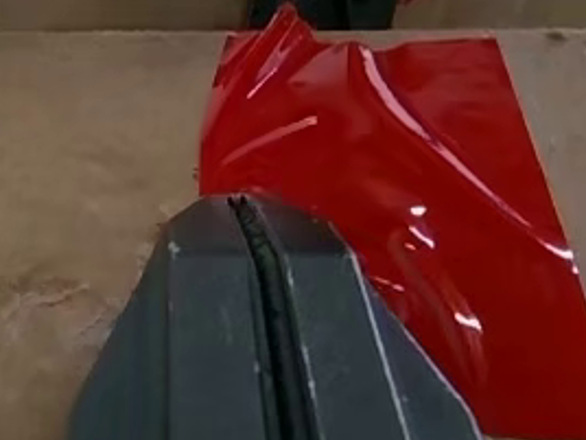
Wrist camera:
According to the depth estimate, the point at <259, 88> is 126 mm from the camera.
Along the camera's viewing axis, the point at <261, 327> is 68 mm out.
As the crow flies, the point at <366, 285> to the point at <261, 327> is 11 mm.
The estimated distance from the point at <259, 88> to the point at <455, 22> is 63 mm.
